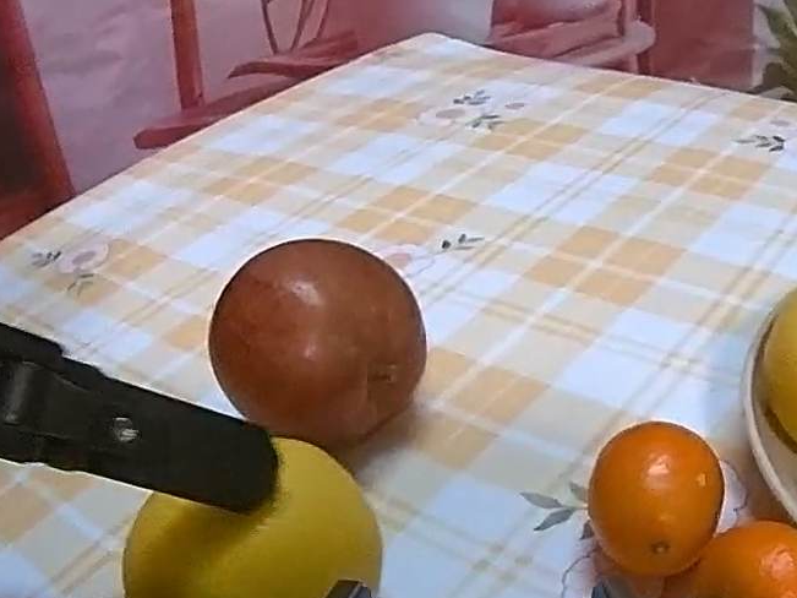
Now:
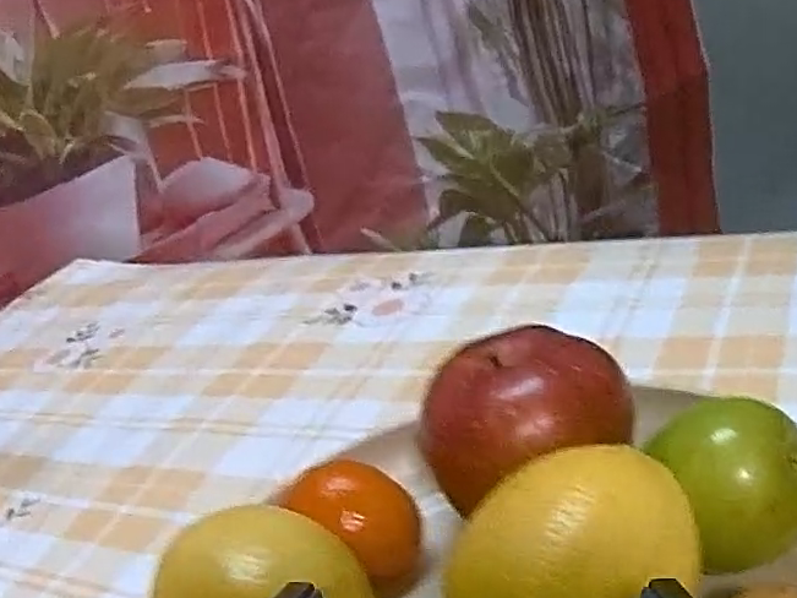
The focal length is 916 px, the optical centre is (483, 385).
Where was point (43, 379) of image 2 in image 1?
[438, 131]
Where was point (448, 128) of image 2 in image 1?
[789, 5]
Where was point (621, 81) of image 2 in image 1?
out of view
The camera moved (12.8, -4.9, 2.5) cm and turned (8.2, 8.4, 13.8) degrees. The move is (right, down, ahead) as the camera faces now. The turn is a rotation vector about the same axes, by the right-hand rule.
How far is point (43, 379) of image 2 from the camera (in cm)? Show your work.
Match in image 1: (438, 131)
Lens distortion: too large to triangulate
Estimated depth ≈ 47.9 cm
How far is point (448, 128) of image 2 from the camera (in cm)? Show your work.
Match in image 1: (789, 5)
Lens distortion: too large to triangulate
Estimated depth ≈ 86.5 cm
